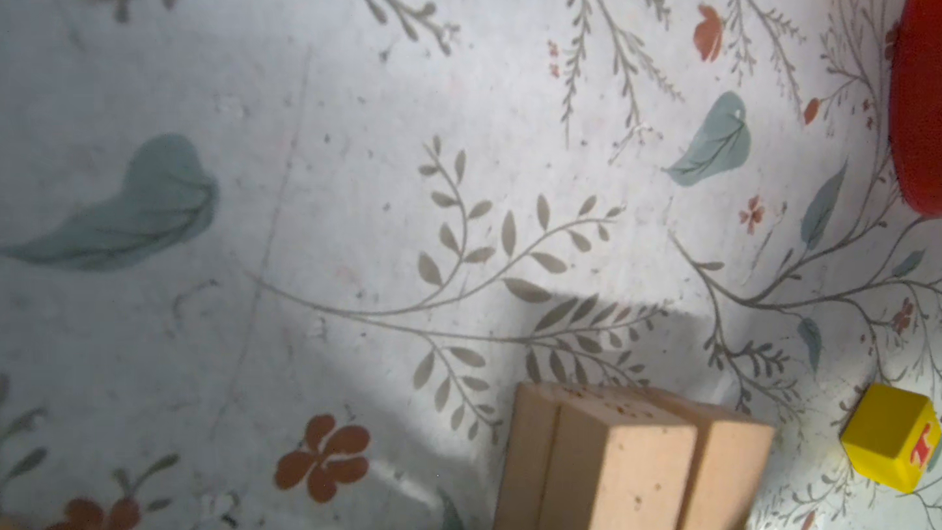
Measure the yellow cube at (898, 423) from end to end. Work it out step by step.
Actual size ≈ 3.8 cm
Edge pixels: (870, 479), (914, 392)
Apparent size = √((914 - 870)² + (479 - 392)²) = 97 px
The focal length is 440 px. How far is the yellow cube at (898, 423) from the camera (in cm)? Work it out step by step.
Distance = focal length · actual size / apparent size = 440 · 3.8 / 97 = 17.2 cm
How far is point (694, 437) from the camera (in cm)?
8.8
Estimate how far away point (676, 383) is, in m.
0.13
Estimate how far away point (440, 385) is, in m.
0.09
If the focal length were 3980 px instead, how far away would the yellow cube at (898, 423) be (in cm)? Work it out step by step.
Distance = focal length · actual size / apparent size = 3980 · 3.8 / 97 = 155.9 cm
